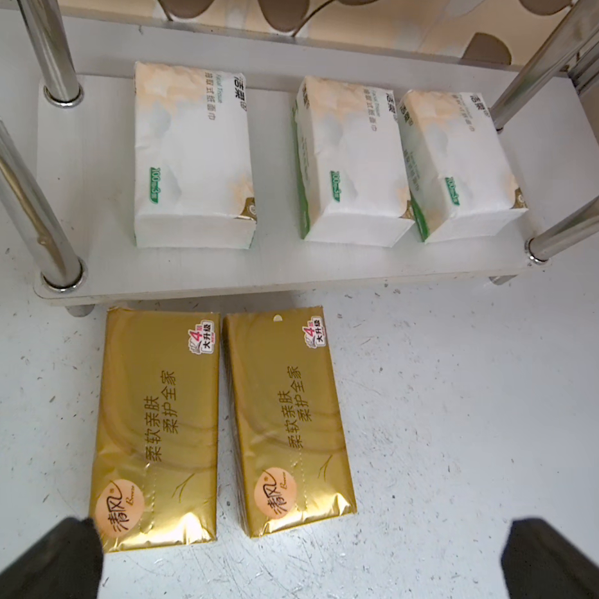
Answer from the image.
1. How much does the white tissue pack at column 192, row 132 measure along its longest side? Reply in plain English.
My estimate is 13.4 centimeters.
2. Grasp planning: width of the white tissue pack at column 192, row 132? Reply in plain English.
Around 8.4 centimeters, I'd say.
